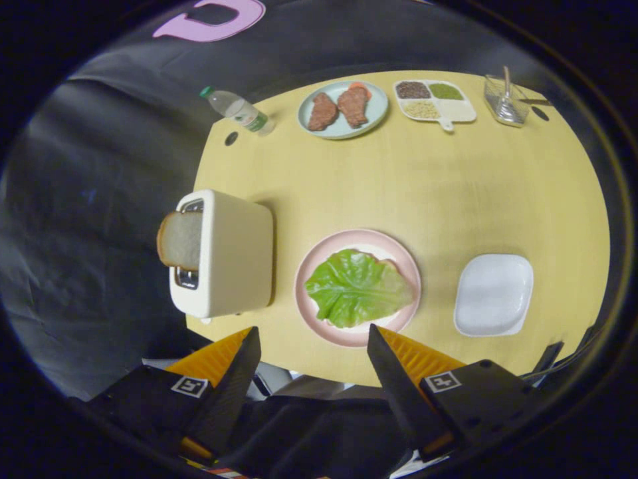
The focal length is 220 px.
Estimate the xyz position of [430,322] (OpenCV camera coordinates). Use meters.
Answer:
(0.181, 0.153, 0.296)

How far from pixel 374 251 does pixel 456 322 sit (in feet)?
0.633

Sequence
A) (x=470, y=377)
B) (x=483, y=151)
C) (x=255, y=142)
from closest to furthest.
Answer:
(x=470, y=377) < (x=483, y=151) < (x=255, y=142)

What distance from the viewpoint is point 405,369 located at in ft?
0.273

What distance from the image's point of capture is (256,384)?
2.407ft

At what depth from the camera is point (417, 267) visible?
0.319 metres

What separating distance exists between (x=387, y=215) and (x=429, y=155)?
6.12 inches

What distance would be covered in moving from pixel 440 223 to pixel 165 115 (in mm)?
1017

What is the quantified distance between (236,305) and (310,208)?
0.245 meters

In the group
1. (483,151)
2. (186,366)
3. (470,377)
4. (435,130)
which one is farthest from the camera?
(435,130)

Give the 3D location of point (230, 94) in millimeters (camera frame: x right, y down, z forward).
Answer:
(-192, -370, 349)

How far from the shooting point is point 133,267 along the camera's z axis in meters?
0.624

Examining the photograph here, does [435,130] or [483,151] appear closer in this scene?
[483,151]

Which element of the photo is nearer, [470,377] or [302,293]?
[470,377]

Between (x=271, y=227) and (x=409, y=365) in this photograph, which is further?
(x=271, y=227)

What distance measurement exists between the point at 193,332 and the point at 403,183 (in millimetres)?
1105

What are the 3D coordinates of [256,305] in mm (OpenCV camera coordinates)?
(-119, 142, 384)

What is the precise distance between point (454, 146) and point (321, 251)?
0.339m

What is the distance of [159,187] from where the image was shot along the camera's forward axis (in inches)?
27.51

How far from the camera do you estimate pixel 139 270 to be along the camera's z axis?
0.649m

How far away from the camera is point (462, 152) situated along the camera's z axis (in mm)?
304

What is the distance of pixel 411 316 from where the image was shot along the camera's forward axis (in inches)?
11.25

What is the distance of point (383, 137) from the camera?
0.373 meters
